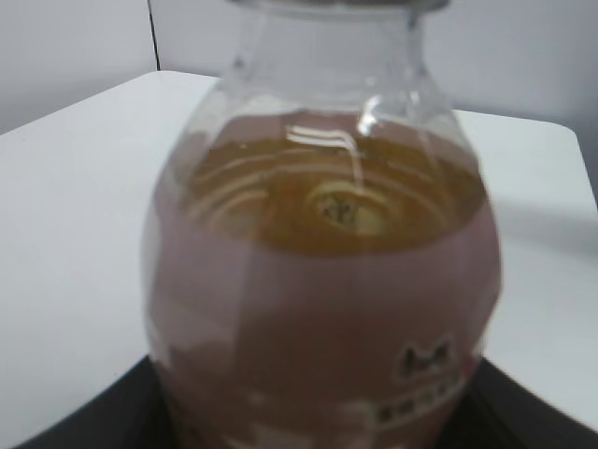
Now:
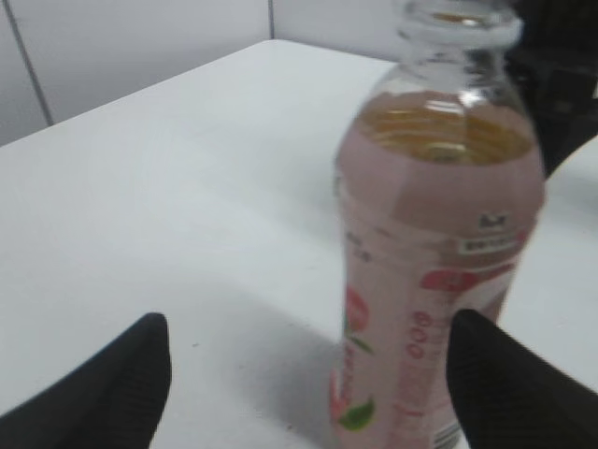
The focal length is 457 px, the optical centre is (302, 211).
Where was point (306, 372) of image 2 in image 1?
out of view
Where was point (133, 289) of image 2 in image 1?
out of view
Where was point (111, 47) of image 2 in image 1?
out of view
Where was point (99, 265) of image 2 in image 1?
out of view
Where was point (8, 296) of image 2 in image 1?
out of view
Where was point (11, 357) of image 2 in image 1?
out of view
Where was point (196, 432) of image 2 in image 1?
out of view
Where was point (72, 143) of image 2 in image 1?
out of view
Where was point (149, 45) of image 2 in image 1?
out of view
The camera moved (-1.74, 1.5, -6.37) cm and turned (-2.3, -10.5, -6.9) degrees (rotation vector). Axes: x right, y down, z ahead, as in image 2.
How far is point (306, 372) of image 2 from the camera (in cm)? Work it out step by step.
In image 1: out of view, so can't triangulate
Depth ≈ 25.9 cm
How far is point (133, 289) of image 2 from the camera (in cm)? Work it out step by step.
In image 1: out of view, so can't triangulate
Depth ≈ 30.5 cm
